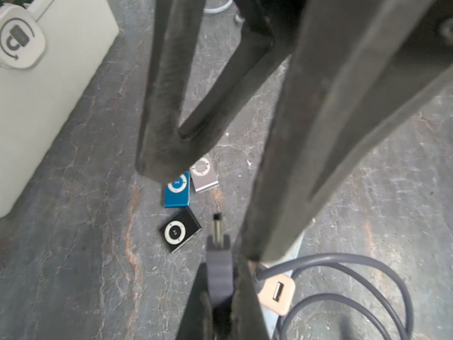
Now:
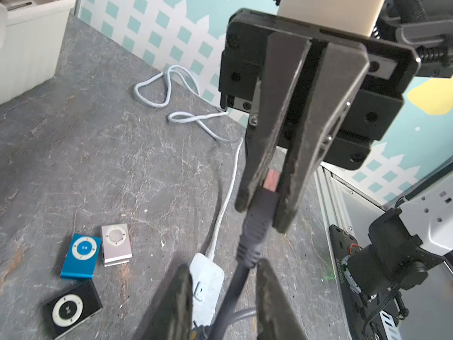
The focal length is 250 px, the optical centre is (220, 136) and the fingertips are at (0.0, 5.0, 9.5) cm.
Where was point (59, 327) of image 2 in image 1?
[172, 244]
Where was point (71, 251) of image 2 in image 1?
[168, 187]
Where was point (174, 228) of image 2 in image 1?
[260, 143]
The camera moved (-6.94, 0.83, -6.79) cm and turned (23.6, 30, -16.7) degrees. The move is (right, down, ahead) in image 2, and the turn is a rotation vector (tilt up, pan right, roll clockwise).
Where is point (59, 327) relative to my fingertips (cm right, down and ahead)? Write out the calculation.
Same point in image 1: (172, 244)
Lens distortion: small
Without the rotation = (172, 244) rotated by (-23.6, -30, 16.7) degrees = (-153, 434)
Parallax in x = -153 - 59 = -212 px
Pixels from centre = -153 - 220 = -373 px
Depth = (focal length * move right - pixels from centre * move ahead) / parallax = (250 * (-6.94) - (-373) * (-6.79)) / (-212) = (-1735 - 2532.67) / (-212) = -4267.67 / (-212) = 20.1 cm
Right of the camera ≈ -13.0 cm
Down from the camera ≈ 14.4 cm
From the fingertips = (right, down, depth) - fingertips = (-13.0, 14.4, 20.1) - (0.0, 5.0, 9.5) = (-13.0, 9.4, 10.6) cm
Is that point where the fingertips would close? no
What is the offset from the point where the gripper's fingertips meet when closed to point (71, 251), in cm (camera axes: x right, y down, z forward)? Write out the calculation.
Same point in image 1: (168, 187)
Lens distortion: small
Without the rotation = (168, 187) rotated by (-23.6, -30, 16.7) degrees = (-85, 303)
Parallax in x = -85 - 71 = -156 px
Pixels from centre = -85 - 220 = -305 px
Depth = (focal length * move right - pixels from centre * move ahead) / parallax = (250 * (-6.94) - (-305) * (-6.79)) / (-156) = (-1735 - 2070.95) / (-156) = -3805.95 / (-156) = 24.4 cm
Right of the camera ≈ -14.6 cm
Down from the camera ≈ 10.5 cm
From the fingertips = (right, down, depth) - fingertips = (-14.6, 10.5, 24.4) - (0.0, 5.0, 9.5) = (-14.6, 5.5, 14.9) cm
Is that point where the fingertips would close? no
